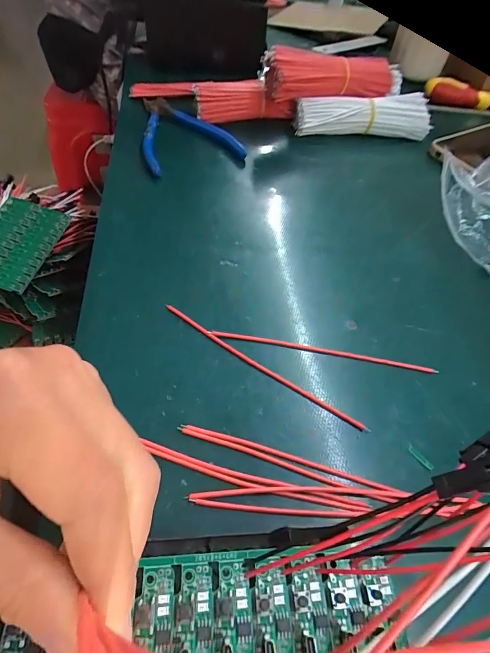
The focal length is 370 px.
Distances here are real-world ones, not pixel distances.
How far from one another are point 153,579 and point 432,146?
44.6 centimetres

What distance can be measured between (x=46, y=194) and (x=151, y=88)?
298 mm

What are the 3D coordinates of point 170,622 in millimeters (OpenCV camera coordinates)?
(-26, 105, 129)

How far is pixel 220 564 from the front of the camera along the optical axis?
141mm

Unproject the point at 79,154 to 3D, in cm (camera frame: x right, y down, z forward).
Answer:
(-53.1, -55.2, 117.1)

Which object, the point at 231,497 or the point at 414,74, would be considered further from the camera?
the point at 414,74

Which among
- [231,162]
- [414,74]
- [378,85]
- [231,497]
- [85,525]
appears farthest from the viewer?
[414,74]

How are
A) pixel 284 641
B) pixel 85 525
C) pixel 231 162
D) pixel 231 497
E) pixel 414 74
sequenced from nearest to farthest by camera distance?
pixel 85 525, pixel 284 641, pixel 231 497, pixel 231 162, pixel 414 74

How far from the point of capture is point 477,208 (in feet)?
1.04

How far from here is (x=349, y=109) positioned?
377mm

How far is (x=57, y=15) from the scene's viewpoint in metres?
1.00

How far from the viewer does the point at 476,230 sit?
31.1 cm

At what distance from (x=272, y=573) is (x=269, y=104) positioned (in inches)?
15.99

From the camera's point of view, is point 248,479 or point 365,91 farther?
point 365,91

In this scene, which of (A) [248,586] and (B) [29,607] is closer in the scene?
(B) [29,607]

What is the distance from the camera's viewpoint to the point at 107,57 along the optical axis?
1.02 m

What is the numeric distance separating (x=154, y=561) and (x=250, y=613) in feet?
0.13

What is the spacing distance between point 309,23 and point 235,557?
795 mm

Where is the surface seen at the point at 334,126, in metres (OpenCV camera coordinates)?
(0.096, -0.214, 0.391)

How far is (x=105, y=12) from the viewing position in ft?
3.20

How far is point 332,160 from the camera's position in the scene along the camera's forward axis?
424 mm

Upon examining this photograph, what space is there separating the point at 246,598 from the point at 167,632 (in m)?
0.03

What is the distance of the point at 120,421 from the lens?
0.385 ft
